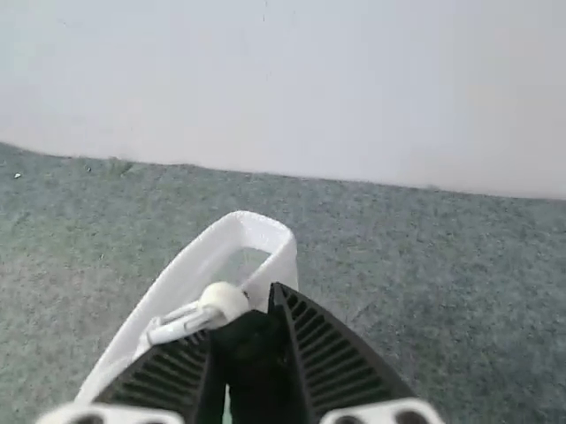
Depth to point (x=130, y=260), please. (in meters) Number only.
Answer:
0.518
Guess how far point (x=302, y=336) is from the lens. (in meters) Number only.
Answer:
0.105
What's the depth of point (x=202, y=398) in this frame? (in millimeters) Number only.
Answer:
84
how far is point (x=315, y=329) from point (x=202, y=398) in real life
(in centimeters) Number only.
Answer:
3.4
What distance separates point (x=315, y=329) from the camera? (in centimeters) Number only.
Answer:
10.6
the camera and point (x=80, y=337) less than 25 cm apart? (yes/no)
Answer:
No.
